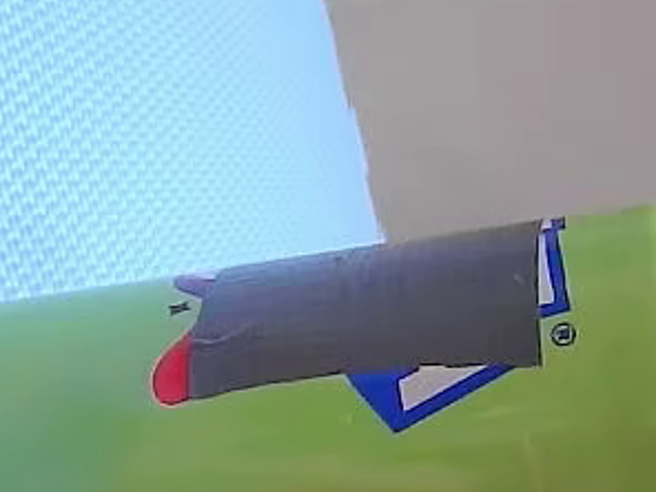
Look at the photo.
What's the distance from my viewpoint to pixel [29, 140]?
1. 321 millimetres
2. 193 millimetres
1
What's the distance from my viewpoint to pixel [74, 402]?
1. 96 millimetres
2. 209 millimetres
2
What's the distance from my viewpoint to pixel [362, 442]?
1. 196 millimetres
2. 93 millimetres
1
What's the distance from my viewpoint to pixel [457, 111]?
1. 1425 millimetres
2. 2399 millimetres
2
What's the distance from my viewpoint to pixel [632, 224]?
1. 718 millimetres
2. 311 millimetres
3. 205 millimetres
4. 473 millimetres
3
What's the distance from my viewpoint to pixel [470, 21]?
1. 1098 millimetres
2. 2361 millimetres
2
